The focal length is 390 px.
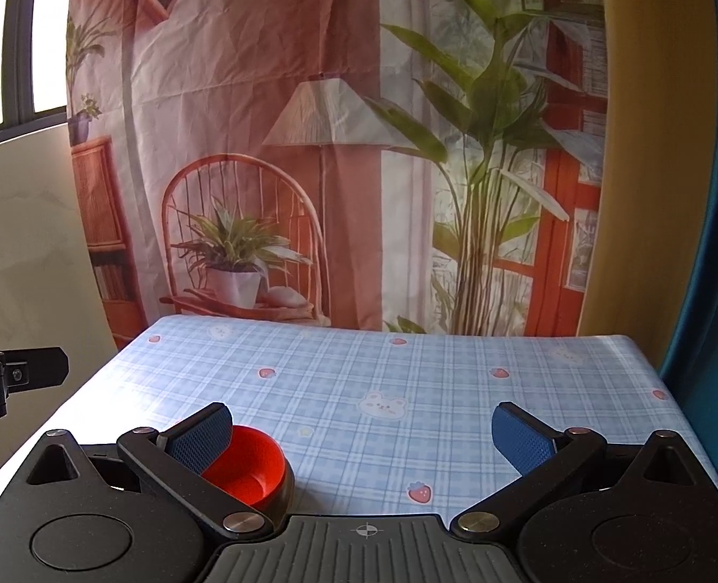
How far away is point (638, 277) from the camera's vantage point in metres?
0.655

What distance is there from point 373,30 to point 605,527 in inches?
29.07

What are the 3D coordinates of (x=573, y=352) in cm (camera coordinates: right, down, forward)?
(37.7, 10.3, 62.9)

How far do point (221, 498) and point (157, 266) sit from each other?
1.014 meters

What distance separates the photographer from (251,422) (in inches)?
20.20

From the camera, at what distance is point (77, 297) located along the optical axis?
1090 millimetres

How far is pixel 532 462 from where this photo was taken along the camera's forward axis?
0.102 m

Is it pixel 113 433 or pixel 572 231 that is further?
pixel 572 231

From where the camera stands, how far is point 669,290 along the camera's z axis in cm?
64.9

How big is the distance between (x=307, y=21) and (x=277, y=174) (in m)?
0.310

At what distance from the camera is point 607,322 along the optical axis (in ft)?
2.264

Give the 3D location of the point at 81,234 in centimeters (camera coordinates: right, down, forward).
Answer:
(-83.4, -18.4, 99.0)

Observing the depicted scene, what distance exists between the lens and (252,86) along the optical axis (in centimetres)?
68.8

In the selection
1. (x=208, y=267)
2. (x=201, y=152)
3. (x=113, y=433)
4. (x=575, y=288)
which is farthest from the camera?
(x=208, y=267)

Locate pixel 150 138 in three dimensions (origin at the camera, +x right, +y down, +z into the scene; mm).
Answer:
(-481, -358, 789)

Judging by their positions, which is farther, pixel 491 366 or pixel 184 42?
pixel 184 42

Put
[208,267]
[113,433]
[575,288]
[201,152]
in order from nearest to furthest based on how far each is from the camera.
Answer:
[113,433]
[575,288]
[201,152]
[208,267]

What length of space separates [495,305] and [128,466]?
2.438 ft

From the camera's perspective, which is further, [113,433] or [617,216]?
[617,216]

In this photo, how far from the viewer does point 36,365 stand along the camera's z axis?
0.143 m

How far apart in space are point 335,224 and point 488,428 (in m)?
0.470

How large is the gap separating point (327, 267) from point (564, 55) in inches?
24.14

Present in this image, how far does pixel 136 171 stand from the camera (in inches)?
32.91
